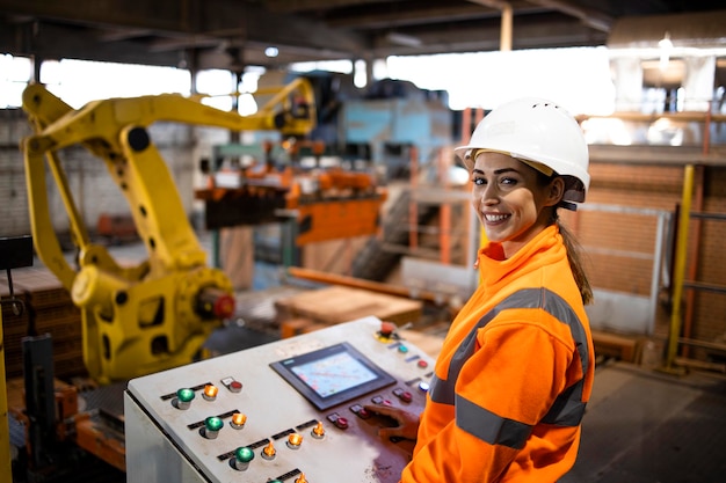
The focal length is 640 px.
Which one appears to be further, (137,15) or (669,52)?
(137,15)

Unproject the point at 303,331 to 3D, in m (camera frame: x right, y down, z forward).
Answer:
(-0.59, 0.90, 6.38)

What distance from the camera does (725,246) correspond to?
7.86 meters

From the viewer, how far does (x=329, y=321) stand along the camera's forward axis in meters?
6.38

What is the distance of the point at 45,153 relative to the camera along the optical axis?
210 inches

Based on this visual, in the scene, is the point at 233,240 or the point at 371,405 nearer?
the point at 371,405

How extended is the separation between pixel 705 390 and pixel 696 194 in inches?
139

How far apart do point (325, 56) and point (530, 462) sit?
12.6 metres

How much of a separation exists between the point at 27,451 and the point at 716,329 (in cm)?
759

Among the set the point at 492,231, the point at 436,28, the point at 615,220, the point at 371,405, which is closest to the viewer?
the point at 492,231

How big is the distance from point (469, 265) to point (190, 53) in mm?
6093

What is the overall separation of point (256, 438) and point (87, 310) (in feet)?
11.7

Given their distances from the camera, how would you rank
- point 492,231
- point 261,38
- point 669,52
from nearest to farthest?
point 492,231 → point 669,52 → point 261,38

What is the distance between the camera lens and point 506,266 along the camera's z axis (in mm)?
2148

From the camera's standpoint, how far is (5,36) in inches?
209

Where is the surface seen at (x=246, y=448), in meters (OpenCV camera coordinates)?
(-0.44, 0.79, 2.44)

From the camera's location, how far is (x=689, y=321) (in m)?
8.01

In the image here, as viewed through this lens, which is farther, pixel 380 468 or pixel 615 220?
pixel 615 220

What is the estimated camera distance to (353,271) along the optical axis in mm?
13727

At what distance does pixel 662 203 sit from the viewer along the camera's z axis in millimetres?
8195

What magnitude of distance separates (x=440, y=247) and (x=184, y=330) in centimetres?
935

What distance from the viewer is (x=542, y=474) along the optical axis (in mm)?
2125

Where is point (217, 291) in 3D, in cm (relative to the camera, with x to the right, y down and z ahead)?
(-130, 45, 577)
